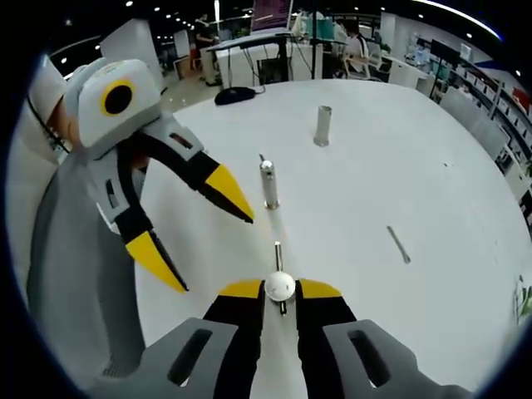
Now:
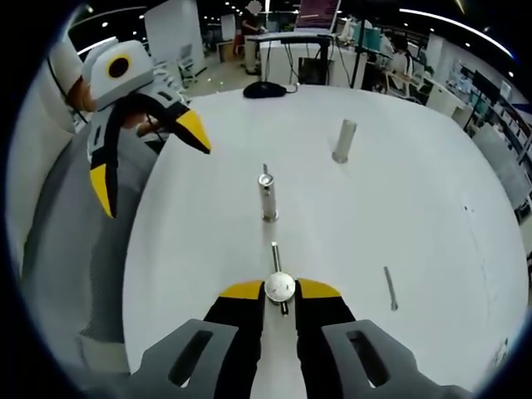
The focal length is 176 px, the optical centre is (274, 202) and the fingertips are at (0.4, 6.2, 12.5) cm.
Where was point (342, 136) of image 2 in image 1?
[320, 121]
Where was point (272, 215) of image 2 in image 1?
[274, 202]
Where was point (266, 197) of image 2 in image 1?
[269, 182]
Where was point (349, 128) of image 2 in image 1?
[325, 113]
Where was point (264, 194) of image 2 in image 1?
[268, 179]
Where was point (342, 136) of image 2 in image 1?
[319, 122]
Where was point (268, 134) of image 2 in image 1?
[249, 133]
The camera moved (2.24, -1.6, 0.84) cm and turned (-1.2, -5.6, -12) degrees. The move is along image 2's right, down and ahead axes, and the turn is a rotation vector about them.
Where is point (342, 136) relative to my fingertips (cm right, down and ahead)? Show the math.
Match in image 1: (320, 121)
Lens distortion: small
Corrected for the turn = (320, 121) rotated by (1.2, 5.6, 12) degrees = (357, 127)
Disparity in x = 357 − 342 = 15 px
Pixels from centre = 357 − 274 = 83 px
Depth = (focal length × move right − pixels from centre × move ahead) / disparity = (176 × 2.24 − 83 × 0.84) / 15 = (394.24 − 69.72) / 15 = 324.52 / 15 = 21.6 cm
Right of the camera ≈ 9.2 cm
Down from the camera ≈ -9.1 cm
Offset = (right, down, depth) − fingertips = (9.2, -9.1, 21.6) − (0.4, 6.2, 12.5) = (8.8, -15.3, 9.1) cm
Between the fingers? no
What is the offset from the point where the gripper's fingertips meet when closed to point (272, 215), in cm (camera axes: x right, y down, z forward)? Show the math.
Match in image 1: (274, 202)
Lens distortion: small
Corrected for the turn = (274, 202) rotated by (1.2, 5.6, 12) degrees = (292, 200)
Disparity in x = 292 − 272 = 20 px
Pixels from centre = 292 − 274 = 18 px
Depth = (focal length × move right − pixels from centre × move ahead) / disparity = (176 × 2.24 − 18 × 0.84) / 20 = (394.24 − 15.12) / 20 = 379.12 / 20 = 19.0 cm
Right of the camera = (x − centre x) × depth / focal length = (272 − 274) × 19.0 / 176 = -0.2 cm
Down from the camera = (y − centre y) × depth / focal length = (215 − 202) × 19.0 / 176 = 1.4 cm
Offset = (right, down, depth) − fingertips = (-0.2, 1.4, 19.0) − (0.4, 6.2, 12.5) = (-0.6, -4.8, 6.5) cm
Between the fingers? no
